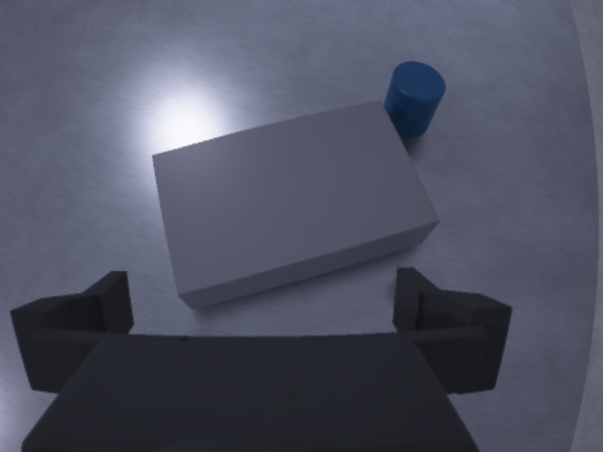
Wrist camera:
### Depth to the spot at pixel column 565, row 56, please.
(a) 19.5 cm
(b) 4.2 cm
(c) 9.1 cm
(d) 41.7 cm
d

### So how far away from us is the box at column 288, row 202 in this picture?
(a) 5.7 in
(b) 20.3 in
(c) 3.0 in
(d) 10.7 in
d

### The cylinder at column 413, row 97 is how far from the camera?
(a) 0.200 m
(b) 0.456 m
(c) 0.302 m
c

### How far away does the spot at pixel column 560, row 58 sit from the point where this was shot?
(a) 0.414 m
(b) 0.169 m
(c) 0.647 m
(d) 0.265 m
a

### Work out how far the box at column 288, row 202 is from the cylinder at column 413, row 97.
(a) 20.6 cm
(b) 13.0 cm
b

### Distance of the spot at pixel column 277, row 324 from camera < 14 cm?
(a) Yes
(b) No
b

